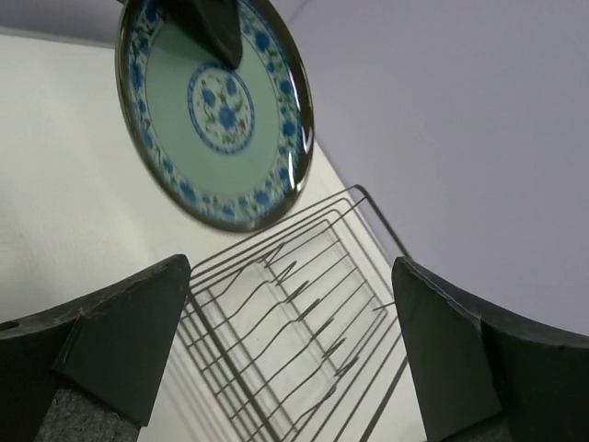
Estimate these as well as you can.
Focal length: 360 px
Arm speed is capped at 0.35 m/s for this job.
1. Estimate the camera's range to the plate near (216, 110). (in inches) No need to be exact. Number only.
9
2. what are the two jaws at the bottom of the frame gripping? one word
Nothing
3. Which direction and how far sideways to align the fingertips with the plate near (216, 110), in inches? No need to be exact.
2 to the left
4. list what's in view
A pale green plate with a blue floral pattern, a wire rack, a white surface, dark gripper jaws at the bottom and a dark object in front of the plate at the top.
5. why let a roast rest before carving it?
Resting helps the meat hold on to its juices when it's cut.
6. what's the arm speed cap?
0.35 m/s
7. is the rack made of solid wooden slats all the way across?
No, the rack is made of thin wire bars.
